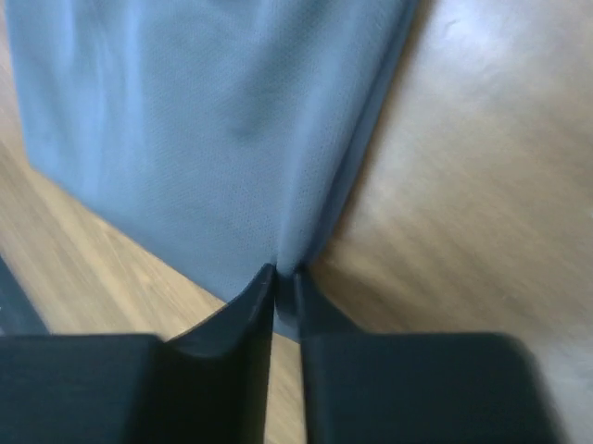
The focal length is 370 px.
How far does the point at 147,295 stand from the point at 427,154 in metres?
0.189

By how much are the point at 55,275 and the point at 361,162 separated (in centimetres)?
29.5

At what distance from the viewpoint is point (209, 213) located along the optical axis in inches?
6.77

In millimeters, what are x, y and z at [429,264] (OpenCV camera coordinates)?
(44, 14, 123)

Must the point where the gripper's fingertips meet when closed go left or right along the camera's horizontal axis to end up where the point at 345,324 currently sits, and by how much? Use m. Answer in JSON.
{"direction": "right", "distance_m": 0.017}

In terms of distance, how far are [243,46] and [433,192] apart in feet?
0.288

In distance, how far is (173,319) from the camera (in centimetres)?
21.9

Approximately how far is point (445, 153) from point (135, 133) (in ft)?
0.499

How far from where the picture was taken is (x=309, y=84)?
128mm

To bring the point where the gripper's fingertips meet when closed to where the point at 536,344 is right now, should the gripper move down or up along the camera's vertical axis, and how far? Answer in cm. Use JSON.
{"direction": "down", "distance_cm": 1.7}

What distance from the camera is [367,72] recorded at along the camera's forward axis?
114mm

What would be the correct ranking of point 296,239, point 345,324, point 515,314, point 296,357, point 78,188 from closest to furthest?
point 345,324 < point 515,314 < point 296,239 < point 296,357 < point 78,188

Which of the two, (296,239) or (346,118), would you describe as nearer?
(346,118)

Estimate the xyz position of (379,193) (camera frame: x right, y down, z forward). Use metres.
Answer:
(0.028, -0.010, 0.126)

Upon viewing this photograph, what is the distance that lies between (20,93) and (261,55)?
20.2cm

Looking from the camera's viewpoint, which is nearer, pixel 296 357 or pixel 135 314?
pixel 296 357

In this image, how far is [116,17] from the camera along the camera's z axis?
6.75 inches

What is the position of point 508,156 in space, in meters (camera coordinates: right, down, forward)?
(0.059, -0.019, 0.102)

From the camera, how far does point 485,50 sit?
9.8 cm

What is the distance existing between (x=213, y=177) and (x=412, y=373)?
0.147 metres

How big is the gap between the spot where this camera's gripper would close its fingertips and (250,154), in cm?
5.1

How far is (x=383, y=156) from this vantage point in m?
0.122

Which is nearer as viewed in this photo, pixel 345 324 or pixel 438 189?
pixel 345 324

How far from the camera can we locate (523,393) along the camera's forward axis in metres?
0.030

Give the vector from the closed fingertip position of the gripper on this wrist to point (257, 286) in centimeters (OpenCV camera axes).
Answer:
(-0.8, 0.1, -3.0)

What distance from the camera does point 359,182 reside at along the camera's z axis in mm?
129

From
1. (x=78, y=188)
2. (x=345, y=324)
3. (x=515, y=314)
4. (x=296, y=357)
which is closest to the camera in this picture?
(x=345, y=324)
